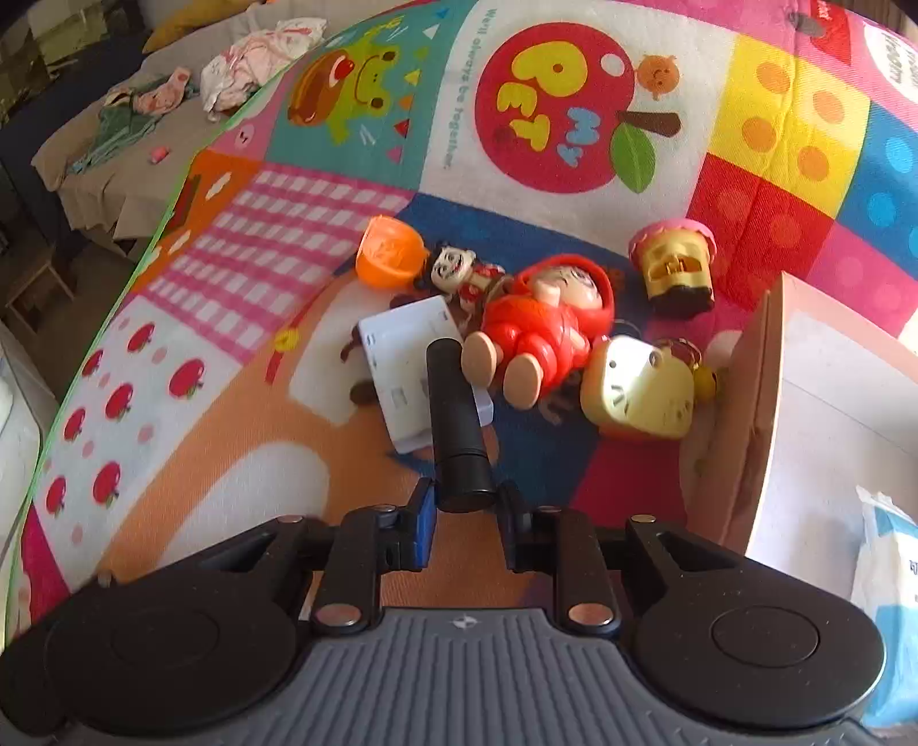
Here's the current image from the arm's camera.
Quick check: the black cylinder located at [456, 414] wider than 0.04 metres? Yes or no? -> No
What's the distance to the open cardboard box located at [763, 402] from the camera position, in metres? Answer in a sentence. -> The open cardboard box located at [763, 402] appears at a camera distance of 0.132 metres.
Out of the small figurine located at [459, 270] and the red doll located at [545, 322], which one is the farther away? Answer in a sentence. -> Out of the small figurine located at [459, 270] and the red doll located at [545, 322], the one further from the camera is the small figurine.
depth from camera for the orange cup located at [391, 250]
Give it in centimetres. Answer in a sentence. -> The orange cup located at [391, 250] sits 24.6 centimetres from the camera.
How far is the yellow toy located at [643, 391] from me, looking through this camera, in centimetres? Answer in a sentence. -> The camera sees the yellow toy located at [643, 391] at a depth of 17.7 centimetres.
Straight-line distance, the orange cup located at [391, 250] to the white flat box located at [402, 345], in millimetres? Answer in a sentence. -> The orange cup located at [391, 250] and the white flat box located at [402, 345] are 71 millimetres apart.
